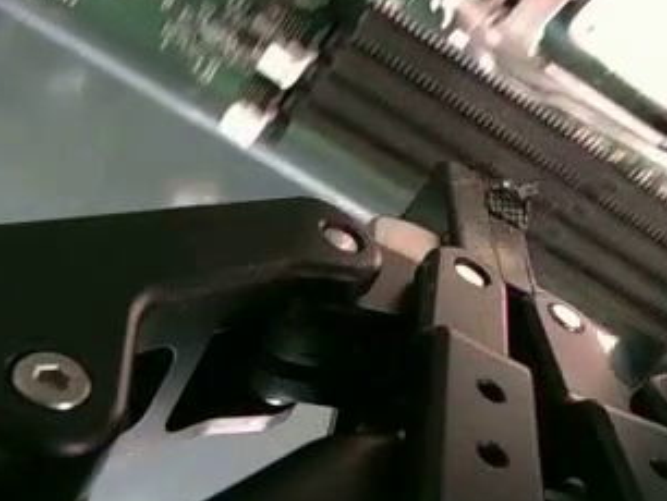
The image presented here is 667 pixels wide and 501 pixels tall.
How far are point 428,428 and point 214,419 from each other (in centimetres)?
3.4

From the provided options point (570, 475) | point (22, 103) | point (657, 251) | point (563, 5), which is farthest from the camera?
point (657, 251)

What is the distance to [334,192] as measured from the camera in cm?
21.5

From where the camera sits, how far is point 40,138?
185 mm

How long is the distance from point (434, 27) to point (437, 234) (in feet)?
0.184

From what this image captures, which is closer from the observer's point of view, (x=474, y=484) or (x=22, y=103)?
(x=474, y=484)

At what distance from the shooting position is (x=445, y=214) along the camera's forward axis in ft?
0.477

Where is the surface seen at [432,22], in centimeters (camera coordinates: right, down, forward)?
(2.1, -4.7, 17.8)

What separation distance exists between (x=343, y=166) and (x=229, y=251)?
116 millimetres

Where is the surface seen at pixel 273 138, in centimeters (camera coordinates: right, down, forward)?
(-1.4, -2.7, 21.2)

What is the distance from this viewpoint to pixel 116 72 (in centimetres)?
20.2

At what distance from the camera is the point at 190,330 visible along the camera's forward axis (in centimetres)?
9.6

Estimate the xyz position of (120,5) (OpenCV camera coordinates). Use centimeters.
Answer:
(-4.7, -5.5, 19.8)

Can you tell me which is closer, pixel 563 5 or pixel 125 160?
pixel 563 5

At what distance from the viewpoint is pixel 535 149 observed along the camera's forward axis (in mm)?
194

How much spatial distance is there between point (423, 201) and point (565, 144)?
2.04 inches

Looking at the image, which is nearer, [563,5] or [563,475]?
[563,475]

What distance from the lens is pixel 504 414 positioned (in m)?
0.089

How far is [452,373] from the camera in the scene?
0.091m

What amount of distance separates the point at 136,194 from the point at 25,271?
4.24 inches

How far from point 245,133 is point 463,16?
0.053m

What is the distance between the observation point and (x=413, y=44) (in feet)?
0.597

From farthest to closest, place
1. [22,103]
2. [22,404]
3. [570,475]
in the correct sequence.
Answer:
[22,103], [570,475], [22,404]
